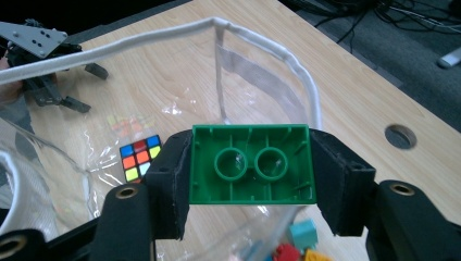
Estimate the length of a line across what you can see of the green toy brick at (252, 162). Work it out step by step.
Real size ≈ 3.1 cm
Endpoints: (252, 125), (252, 203)
Size in the image = 203 − 125 = 78 px
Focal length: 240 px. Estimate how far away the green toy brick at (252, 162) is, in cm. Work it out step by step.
Distance = focal length × real size / size in the image = 240 × 3.1 / 78 = 9.5 cm
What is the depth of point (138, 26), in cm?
55.2
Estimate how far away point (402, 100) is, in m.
0.426
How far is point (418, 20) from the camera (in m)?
1.574
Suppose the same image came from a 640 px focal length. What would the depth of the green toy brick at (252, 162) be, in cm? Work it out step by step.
Distance = focal length × real size / size in the image = 640 × 3.1 / 78 = 25.4 cm
